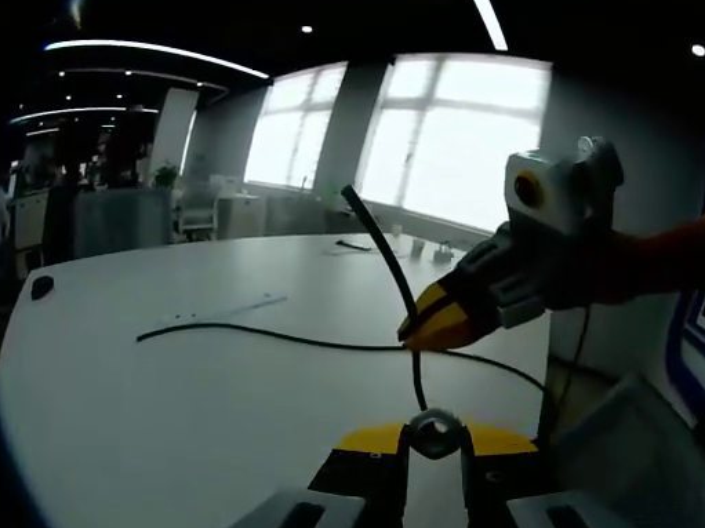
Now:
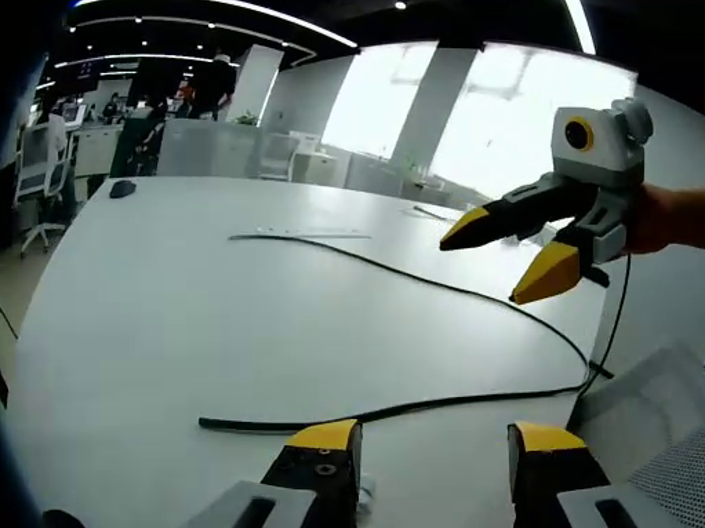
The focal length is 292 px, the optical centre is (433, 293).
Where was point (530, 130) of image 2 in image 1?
[448, 137]
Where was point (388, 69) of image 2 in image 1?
[301, 97]
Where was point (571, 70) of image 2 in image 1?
[484, 72]
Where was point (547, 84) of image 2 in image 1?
[460, 89]
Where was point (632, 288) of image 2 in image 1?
hidden
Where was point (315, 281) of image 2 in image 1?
[225, 381]
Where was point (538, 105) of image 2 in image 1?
[455, 112]
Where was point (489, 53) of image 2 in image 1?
[399, 66]
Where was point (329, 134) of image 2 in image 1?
[249, 172]
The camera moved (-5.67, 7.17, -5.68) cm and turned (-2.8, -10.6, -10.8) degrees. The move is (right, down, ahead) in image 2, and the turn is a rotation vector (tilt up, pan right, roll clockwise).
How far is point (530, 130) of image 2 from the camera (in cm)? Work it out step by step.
In image 1: (448, 137)
Lens distortion: too large to triangulate
Estimated depth: about 243.8 cm
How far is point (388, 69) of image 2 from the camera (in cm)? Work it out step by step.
In image 1: (301, 97)
Lens distortion: too large to triangulate
Estimated depth: about 346.5 cm
